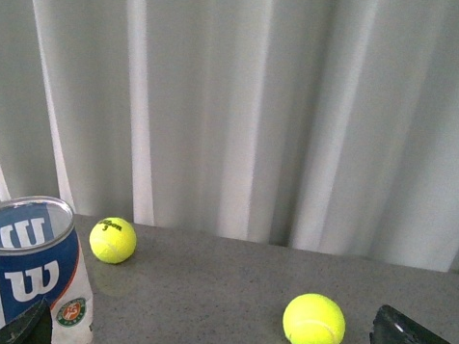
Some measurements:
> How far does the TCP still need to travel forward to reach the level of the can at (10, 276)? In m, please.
approx. 0.122m
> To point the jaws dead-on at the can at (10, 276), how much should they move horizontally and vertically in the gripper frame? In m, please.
left by 0.114m / down by 0.082m
